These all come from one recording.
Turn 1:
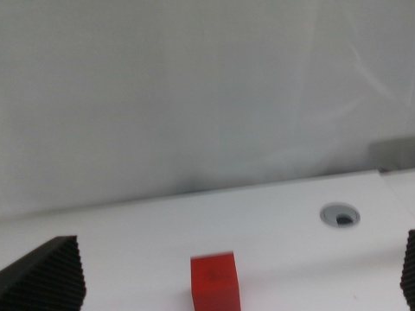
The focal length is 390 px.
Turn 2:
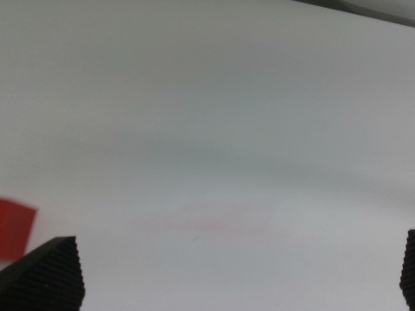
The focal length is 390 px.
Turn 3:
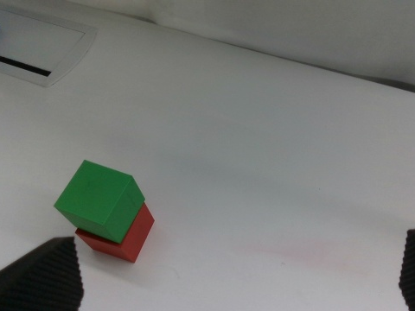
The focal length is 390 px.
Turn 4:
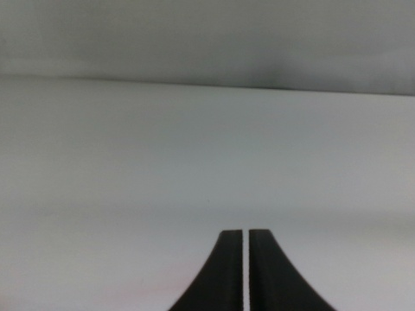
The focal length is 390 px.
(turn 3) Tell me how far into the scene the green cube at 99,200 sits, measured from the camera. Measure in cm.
33.8

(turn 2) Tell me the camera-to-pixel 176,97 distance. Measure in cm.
40.3

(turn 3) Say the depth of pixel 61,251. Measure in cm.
10.7

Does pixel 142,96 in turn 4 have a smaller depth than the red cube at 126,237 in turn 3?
no

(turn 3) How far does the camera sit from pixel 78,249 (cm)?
43.1

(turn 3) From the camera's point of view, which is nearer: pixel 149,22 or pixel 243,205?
pixel 243,205

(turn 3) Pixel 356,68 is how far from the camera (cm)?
53.1

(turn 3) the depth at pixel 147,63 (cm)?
57.0

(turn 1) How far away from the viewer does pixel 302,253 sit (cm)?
50.4

